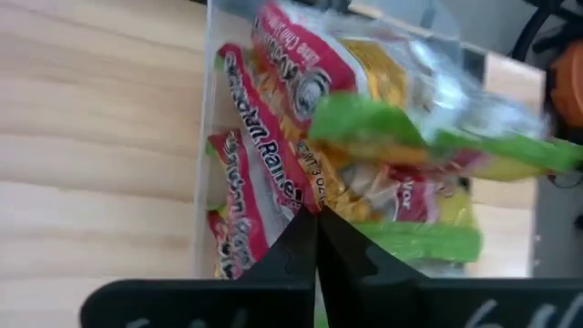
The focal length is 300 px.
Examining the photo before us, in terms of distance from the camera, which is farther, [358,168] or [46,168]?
[46,168]

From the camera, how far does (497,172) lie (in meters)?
0.14

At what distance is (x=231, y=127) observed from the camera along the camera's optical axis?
206 mm

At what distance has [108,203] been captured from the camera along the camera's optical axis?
7.16 inches

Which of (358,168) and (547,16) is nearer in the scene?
(358,168)

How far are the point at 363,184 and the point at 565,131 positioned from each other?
181.7cm

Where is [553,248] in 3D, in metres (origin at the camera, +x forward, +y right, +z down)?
(1.429, 1.288, 0.404)

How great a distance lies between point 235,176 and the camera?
0.14 metres

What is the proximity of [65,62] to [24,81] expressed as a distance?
0.078 ft

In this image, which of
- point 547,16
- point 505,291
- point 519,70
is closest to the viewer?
point 505,291

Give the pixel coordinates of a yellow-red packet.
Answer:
[339,187]

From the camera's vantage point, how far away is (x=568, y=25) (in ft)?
4.42

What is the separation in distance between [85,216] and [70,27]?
0.12m

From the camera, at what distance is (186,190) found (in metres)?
0.20

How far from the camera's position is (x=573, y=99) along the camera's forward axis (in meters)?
1.28

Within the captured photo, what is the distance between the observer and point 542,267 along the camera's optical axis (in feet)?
4.61

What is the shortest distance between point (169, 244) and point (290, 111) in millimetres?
130

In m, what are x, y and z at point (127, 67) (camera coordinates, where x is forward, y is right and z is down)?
(0.188, -0.103, -0.062)
